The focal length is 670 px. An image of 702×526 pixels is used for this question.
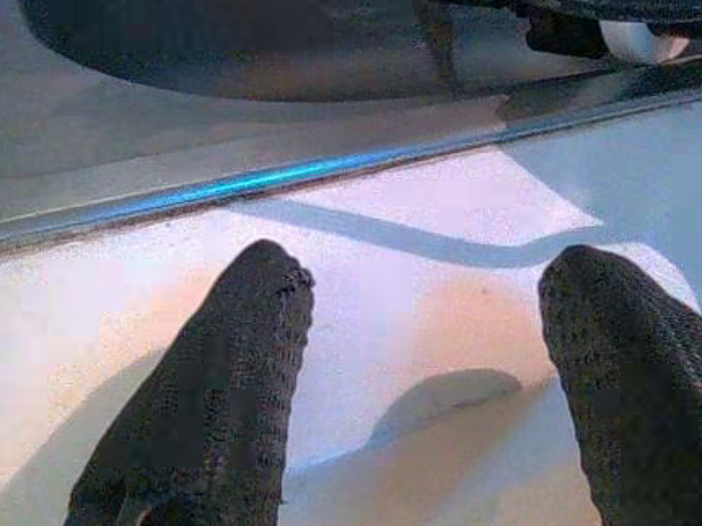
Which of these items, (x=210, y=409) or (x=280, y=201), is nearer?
(x=210, y=409)

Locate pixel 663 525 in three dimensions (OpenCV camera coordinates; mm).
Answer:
(32, 27, 68)

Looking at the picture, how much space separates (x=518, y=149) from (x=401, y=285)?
6.1 centimetres

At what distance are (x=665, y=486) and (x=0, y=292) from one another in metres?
0.118

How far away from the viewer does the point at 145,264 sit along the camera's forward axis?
13.5cm

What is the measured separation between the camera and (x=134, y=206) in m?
0.145

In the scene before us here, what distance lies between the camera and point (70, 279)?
0.131 meters

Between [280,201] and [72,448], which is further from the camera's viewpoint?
[280,201]

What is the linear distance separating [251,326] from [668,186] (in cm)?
12.6

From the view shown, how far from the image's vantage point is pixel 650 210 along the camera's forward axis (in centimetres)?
15.6

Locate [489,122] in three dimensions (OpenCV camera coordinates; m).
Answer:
(0.038, -0.038, 0.176)

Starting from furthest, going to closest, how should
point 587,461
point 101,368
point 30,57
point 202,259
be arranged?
point 30,57 → point 202,259 → point 101,368 → point 587,461

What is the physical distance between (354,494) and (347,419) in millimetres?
12

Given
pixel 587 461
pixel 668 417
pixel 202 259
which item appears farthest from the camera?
pixel 202 259

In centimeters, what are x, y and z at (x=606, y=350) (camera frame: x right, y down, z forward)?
(3.1, 1.1, 8.1)

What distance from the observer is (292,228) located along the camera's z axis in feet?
0.477

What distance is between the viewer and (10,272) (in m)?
0.132

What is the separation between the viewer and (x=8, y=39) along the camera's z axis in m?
0.218

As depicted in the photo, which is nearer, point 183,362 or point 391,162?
point 183,362

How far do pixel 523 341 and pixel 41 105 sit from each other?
0.146 metres

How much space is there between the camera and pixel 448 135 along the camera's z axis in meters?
0.171

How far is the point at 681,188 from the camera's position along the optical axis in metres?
0.163

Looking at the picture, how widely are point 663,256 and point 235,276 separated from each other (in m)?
0.097
